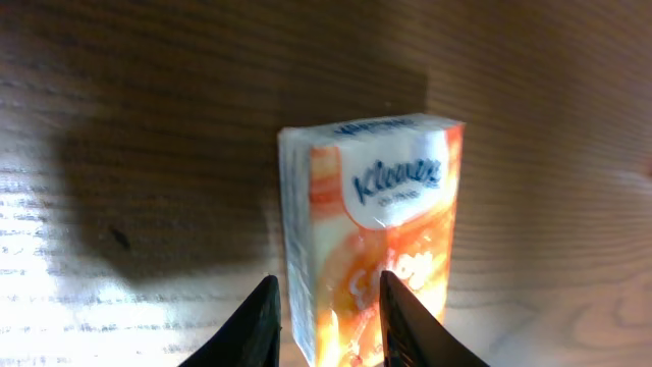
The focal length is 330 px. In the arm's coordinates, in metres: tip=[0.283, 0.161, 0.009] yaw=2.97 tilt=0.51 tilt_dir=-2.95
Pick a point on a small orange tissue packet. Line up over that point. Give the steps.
Small orange tissue packet: pixel (370, 169)
Spot straight below the gripper: (322, 303)
Gap right in the image ≈ 0.011 m
Gap up in the image ≈ 0.040 m
Image right, in the arm's axes = (cos(yaw), sin(yaw)) = (cos(2.97), sin(2.97)) = (-0.985, 0.171)
Image up, in the arm's axes = (-sin(yaw), cos(yaw)) = (-0.171, -0.985)
Move = gap right × image right + gap up × image up = 0.011 × (-0.985, 0.171) + 0.040 × (-0.171, -0.985) = (-0.018, -0.038) m
New position = tip + move = (0.283, 0.161) + (-0.018, -0.038) = (0.265, 0.123) m
Length of the move = √((-0.018)² + (-0.038)²) = 0.042 m
Lined up before the move (within 0.02 m)? 0.042 ≥ 0.02, so no
